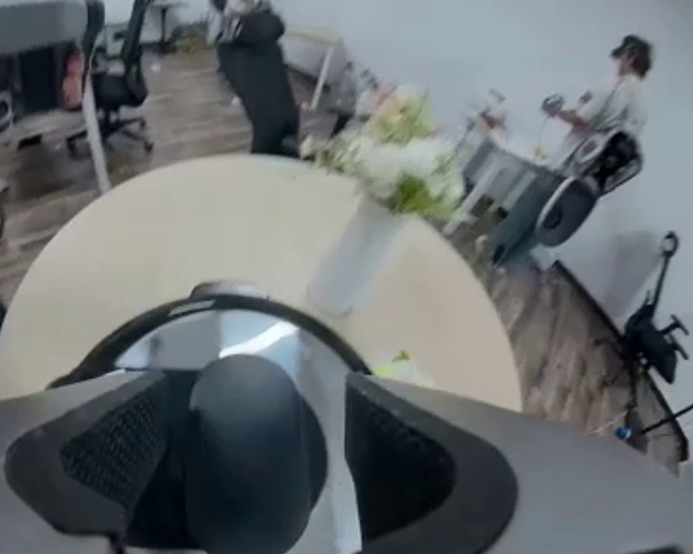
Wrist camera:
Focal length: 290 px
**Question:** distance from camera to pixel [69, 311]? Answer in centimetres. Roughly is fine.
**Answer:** Estimated at 33 cm.

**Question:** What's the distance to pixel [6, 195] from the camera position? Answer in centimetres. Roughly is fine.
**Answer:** Its depth is about 91 cm.

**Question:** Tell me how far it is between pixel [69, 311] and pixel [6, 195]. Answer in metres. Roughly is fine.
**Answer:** That's roughly 1.79 m.

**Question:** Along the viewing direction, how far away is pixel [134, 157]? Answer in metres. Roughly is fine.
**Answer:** It's about 1.51 m away.

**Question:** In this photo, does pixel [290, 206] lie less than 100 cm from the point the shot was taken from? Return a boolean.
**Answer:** True

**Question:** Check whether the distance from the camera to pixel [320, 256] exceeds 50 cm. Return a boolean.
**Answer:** True

